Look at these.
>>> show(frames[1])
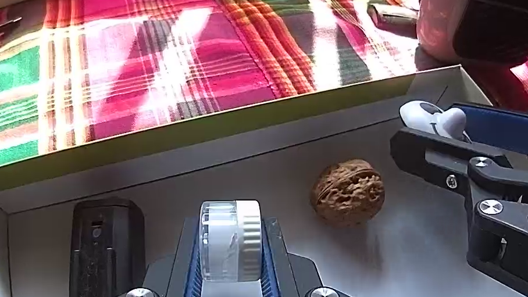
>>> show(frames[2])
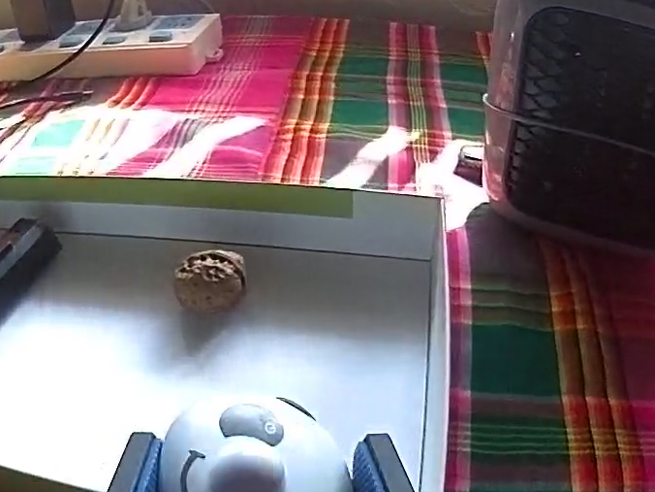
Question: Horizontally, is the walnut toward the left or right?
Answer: left

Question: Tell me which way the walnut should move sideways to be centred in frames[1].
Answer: left

